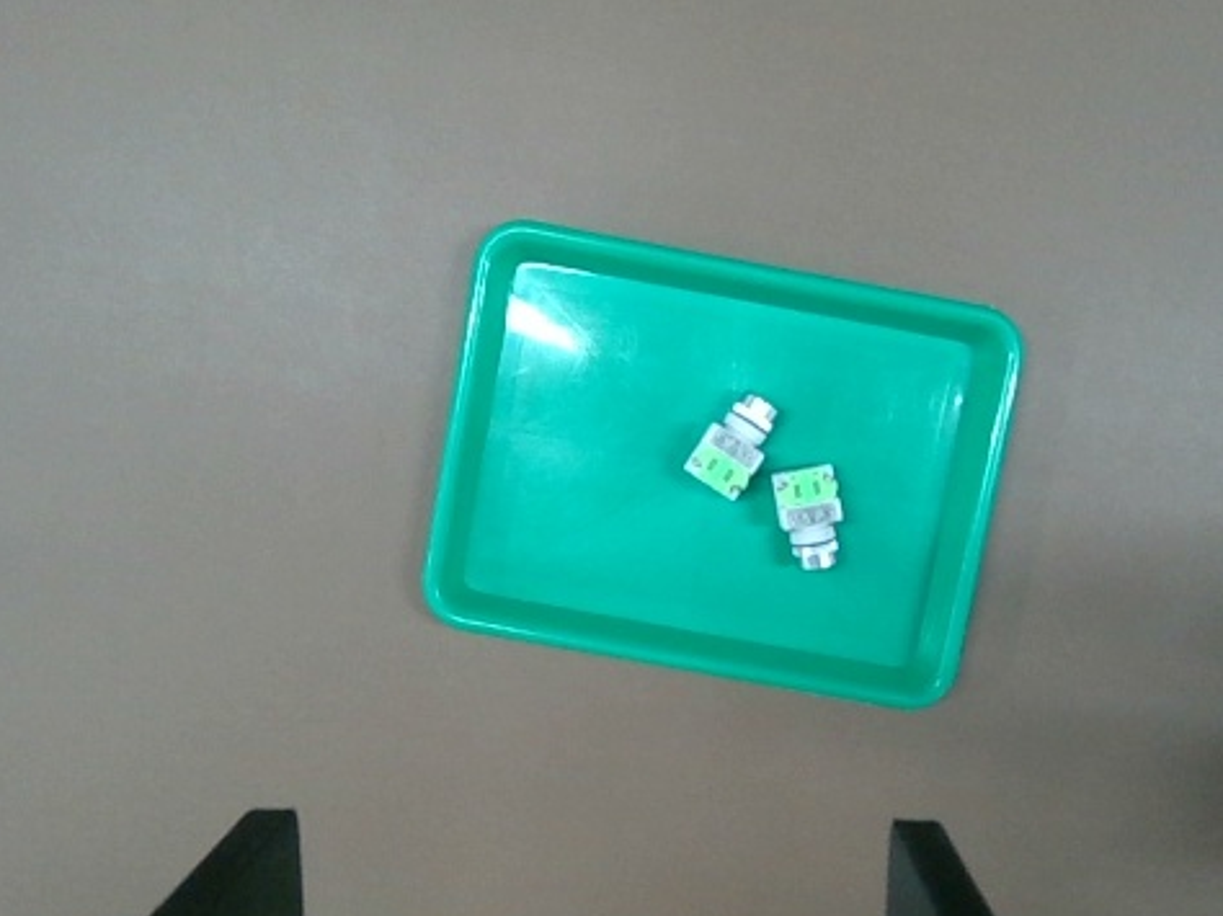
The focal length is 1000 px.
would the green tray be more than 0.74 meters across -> no
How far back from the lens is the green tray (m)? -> 0.642 meters
